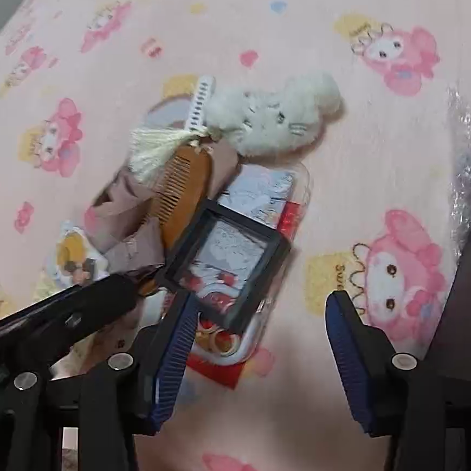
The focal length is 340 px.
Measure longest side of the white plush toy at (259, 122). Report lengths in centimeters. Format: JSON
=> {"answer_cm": 10.0}
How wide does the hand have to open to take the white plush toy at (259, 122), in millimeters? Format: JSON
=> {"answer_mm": 43}
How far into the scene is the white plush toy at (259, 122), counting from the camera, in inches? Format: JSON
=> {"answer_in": 8.9}
